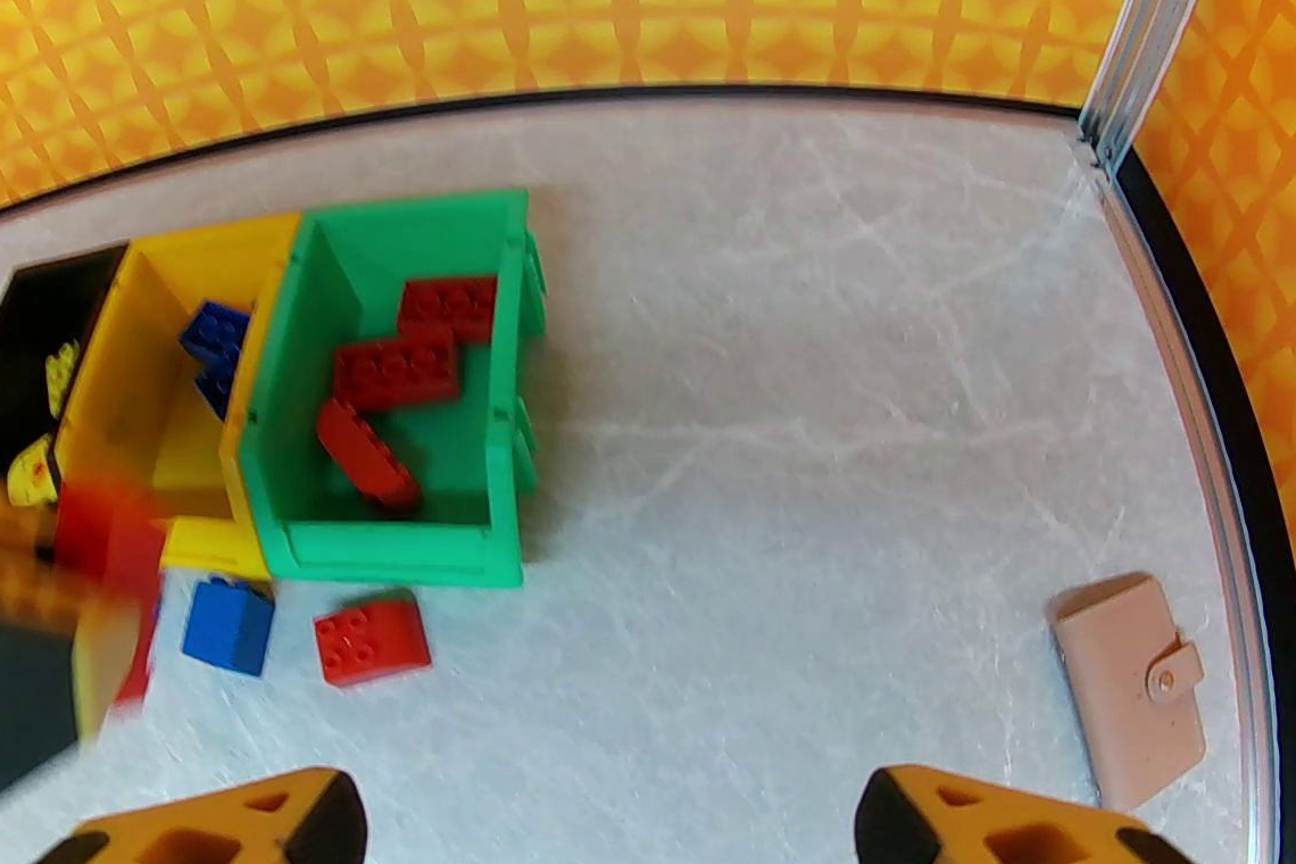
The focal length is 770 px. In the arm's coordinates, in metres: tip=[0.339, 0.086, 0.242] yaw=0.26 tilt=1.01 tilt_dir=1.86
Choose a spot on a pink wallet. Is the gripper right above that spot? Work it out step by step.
Pink wallet: pixel (1130, 686)
Going straight down, the gripper lands at: (629, 806)
Error right in the image ≈ 0.239 m
Error up in the image ≈ 0.018 m
Image right, in the arm's axes = (cos(yaw), sin(yaw)) = (cos(0.26), sin(0.26)) = (0.966, 0.257)
Image up, in the arm's axes = (-sin(yaw), cos(yaw)) = (-0.257, 0.966)
Move = error right × image right + error up × image up = 0.239 × (0.966, 0.257) + 0.018 × (-0.257, 0.966) = (0.226, 0.079) m
Goal = tip + move = (0.339, 0.086) + (0.226, 0.079) = (0.565, 0.165) m
Length of the move = √(0.226² + 0.079²) = 0.239 m
Lined up (within 0.02 m)? 0.239 ≥ 0.02, so no
